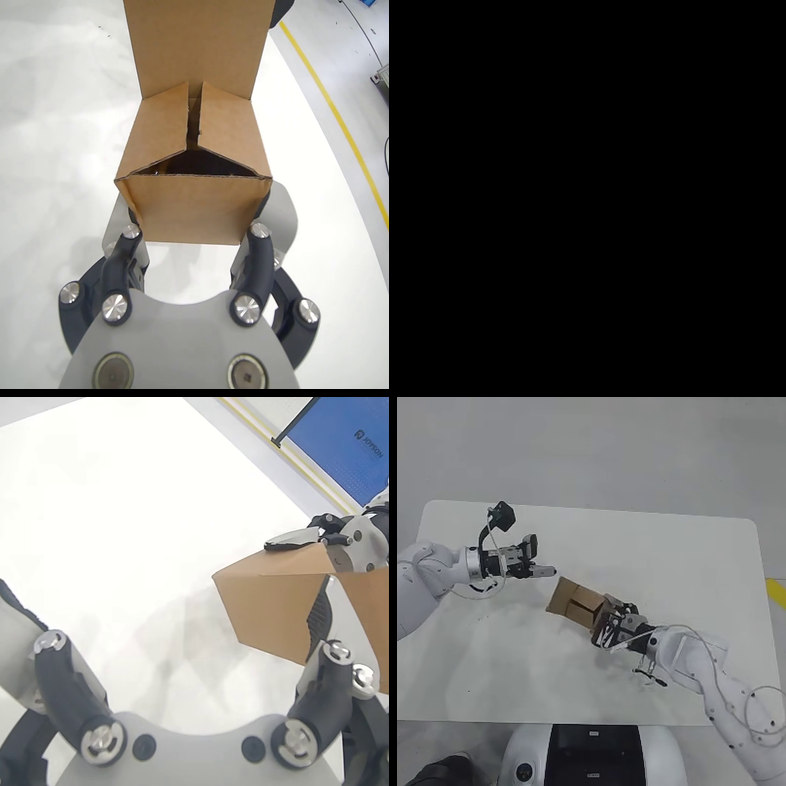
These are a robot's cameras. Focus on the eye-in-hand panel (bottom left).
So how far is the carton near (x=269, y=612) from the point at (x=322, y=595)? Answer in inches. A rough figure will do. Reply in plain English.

Taking depth into account, the carton near (x=269, y=612) and the point at (x=322, y=595) are 4 in apart.

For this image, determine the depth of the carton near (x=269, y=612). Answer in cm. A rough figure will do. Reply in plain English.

In this image, the depth of the carton near (x=269, y=612) is roughly 22 cm.

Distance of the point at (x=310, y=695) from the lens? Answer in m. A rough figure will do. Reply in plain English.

The estimated depth of the point at (x=310, y=695) from the camera is 0.08 m.

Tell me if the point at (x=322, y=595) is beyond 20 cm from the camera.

No

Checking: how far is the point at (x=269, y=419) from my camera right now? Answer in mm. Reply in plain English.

From the lens, the point at (x=269, y=419) is about 2551 mm away.

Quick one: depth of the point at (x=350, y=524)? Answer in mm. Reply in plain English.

Looking through the camera, the point at (x=350, y=524) is about 257 mm away.

